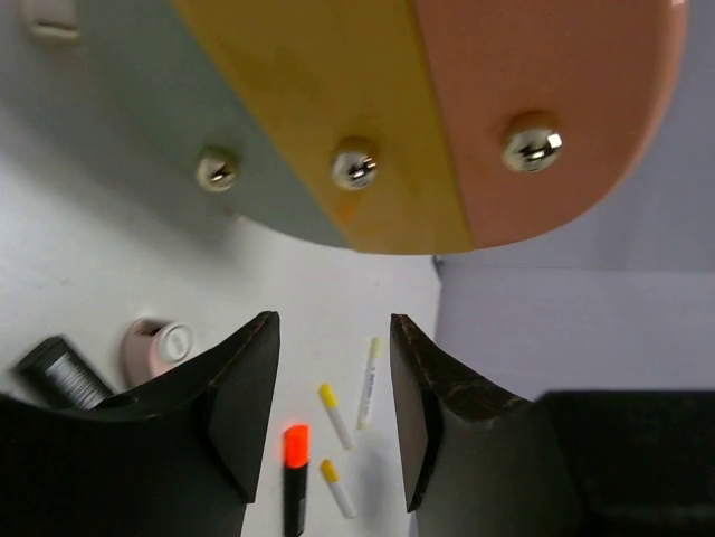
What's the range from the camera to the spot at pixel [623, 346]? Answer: 87.0 cm
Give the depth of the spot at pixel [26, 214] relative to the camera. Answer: 19.8 cm
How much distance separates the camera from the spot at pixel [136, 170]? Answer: 25.1 cm
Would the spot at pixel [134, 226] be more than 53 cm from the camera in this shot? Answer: no
